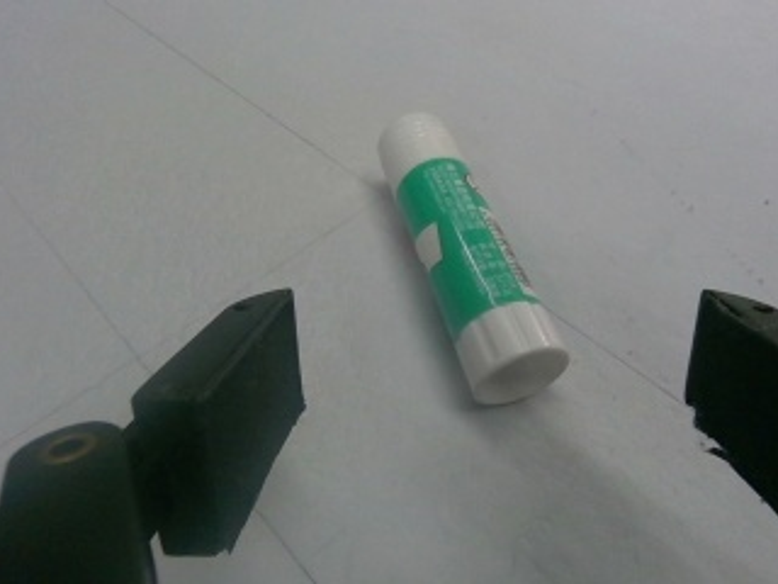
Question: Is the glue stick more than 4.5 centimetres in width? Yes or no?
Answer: no

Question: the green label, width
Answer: Approximately 2 centimetres.

